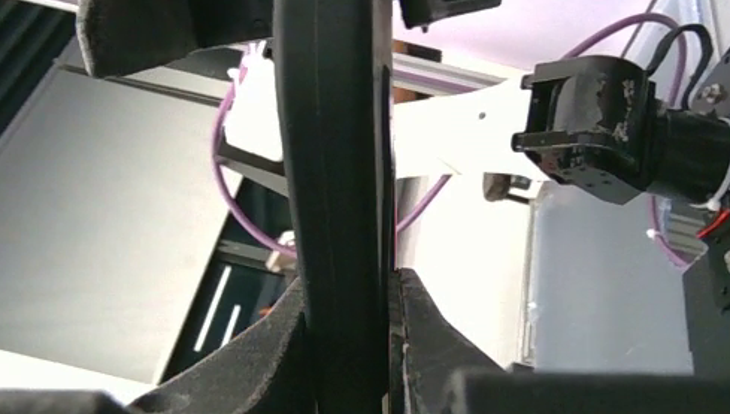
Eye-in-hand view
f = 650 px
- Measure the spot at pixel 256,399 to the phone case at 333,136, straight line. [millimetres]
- 38mm.
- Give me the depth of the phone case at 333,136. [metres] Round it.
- 0.09m.
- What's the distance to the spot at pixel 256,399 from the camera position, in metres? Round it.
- 0.07m.
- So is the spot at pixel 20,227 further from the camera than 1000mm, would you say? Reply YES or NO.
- YES.
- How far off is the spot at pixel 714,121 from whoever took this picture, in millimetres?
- 423mm.
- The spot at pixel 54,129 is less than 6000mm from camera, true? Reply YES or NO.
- YES.
